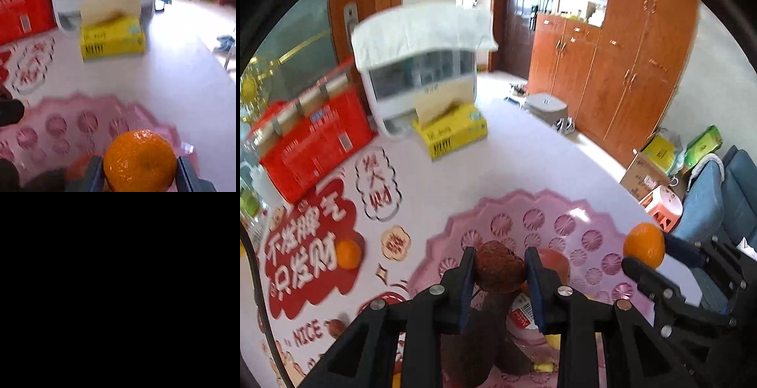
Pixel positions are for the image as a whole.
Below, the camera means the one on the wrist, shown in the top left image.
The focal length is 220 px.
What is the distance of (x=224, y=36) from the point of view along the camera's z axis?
187.6cm

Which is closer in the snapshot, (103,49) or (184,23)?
(103,49)

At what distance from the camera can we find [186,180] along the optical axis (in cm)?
8.8

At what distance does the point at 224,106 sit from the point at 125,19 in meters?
0.265

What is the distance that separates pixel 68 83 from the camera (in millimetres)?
409

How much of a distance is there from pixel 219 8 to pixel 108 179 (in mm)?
3118

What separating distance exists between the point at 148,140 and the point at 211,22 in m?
2.513

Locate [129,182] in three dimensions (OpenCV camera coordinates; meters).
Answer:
(0.005, 0.041, 0.097)

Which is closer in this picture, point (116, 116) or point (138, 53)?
point (116, 116)

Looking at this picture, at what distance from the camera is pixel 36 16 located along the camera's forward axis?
20.98 inches

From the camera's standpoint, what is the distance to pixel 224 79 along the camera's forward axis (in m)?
0.396

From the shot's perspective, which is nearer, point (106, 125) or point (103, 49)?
point (106, 125)

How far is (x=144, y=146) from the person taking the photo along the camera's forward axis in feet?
0.337

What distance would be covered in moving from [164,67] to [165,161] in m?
0.346

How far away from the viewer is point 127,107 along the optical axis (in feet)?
0.879

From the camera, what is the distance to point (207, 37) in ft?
6.422

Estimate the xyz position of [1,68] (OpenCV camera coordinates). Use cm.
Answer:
(-27.9, -6.6, 46.6)
